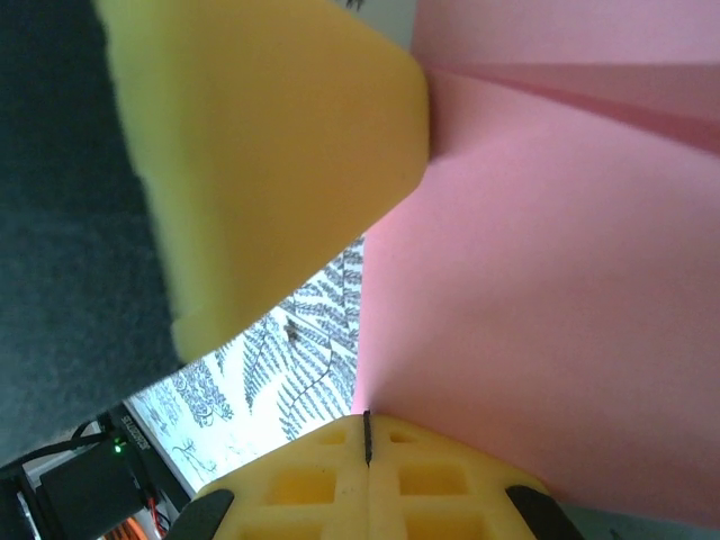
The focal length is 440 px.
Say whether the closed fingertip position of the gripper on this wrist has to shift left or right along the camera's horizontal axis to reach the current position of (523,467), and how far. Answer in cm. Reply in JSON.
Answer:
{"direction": "right", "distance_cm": 2.4}

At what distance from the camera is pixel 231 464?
7.48 inches

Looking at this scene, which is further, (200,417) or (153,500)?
(153,500)

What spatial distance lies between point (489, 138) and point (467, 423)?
47mm

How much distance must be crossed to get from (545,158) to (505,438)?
44 mm

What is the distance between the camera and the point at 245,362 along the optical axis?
13.8 cm

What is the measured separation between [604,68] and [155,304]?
48 millimetres

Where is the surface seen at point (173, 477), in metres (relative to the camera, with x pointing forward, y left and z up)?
(0.307, 0.134, -0.146)

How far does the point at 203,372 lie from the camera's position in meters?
0.173

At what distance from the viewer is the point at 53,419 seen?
36 millimetres

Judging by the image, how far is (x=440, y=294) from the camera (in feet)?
0.228

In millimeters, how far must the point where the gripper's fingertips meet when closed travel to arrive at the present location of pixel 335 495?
33

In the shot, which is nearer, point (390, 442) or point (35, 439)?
point (35, 439)

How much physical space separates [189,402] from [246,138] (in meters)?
0.199

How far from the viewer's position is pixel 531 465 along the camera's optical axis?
6.7 centimetres

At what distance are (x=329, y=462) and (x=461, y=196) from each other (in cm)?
4.6

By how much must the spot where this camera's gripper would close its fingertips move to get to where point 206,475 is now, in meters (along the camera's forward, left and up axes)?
(0.139, 0.085, -0.074)

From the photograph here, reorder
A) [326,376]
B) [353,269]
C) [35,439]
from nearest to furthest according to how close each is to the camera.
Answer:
[35,439]
[353,269]
[326,376]

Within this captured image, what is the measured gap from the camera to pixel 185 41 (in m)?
0.030

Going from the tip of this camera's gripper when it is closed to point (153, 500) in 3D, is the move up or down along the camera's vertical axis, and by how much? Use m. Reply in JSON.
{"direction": "down", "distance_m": 0.141}

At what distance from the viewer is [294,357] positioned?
0.369ft

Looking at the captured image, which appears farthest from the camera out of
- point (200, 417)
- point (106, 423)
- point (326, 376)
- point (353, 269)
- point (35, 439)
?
point (106, 423)

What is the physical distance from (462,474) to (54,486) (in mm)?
353

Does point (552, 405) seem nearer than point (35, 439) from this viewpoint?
No

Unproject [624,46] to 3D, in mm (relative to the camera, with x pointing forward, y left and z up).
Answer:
(42, -25, 21)

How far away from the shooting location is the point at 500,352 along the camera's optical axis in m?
0.065

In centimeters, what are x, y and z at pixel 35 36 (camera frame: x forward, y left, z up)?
(2.7, 2.1, 1.5)
